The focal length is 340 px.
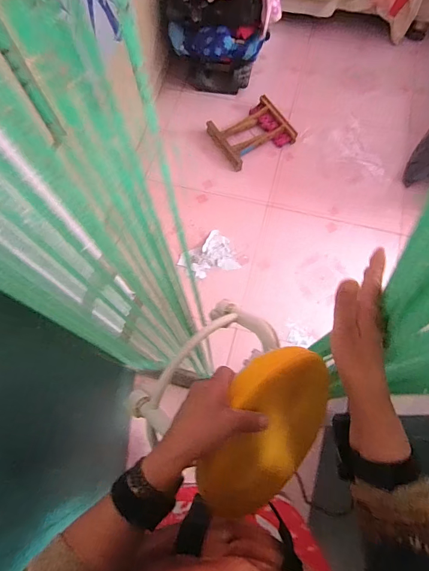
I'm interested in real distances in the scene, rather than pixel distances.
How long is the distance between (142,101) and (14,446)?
1.363 metres

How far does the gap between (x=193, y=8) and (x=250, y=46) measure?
283 millimetres

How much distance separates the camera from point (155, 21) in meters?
1.541

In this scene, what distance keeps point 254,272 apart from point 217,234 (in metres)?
0.237

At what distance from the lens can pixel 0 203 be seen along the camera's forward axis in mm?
285

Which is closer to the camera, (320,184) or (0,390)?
(0,390)

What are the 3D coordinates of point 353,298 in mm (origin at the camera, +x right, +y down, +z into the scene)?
(149, 14, 366)

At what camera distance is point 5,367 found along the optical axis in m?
0.634

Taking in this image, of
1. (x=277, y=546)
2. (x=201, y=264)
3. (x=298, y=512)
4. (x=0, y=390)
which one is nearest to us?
(x=277, y=546)

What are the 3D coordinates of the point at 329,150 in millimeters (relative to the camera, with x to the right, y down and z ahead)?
(528, -621, 1572)

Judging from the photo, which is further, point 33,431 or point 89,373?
point 89,373

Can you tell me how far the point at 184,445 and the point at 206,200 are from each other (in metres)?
1.342

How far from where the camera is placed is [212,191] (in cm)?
158.7

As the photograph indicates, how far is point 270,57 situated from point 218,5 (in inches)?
18.70

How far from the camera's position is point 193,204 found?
1.573m

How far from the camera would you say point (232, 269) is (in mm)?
1452

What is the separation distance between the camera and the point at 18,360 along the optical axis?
655 mm

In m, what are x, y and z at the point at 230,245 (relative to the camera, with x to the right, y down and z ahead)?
(0.072, -0.176, 1.486)

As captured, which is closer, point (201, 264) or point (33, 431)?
point (33, 431)

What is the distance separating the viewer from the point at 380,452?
1.087 feet

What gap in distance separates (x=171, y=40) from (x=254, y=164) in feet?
2.238

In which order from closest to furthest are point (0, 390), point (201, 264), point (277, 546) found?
point (277, 546), point (0, 390), point (201, 264)

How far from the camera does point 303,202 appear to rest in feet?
5.090
